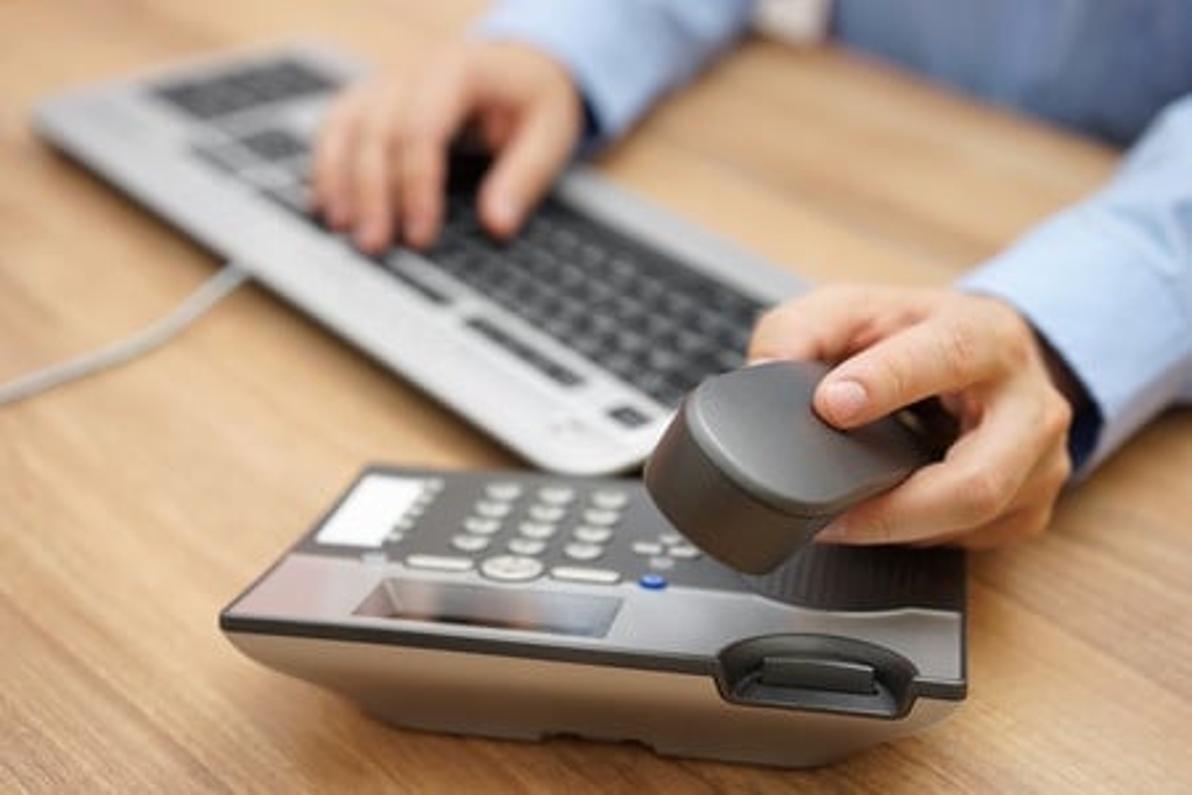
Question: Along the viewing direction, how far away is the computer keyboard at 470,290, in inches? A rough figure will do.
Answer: Roughly 35 inches.

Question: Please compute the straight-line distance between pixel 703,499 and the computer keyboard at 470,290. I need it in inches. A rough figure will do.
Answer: Roughly 10 inches.

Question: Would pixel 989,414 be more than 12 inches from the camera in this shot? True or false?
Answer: True.

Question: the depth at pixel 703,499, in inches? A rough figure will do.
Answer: Roughly 26 inches.

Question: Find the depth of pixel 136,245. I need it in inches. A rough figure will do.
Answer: Roughly 39 inches.

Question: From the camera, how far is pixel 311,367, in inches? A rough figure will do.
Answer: Roughly 35 inches.

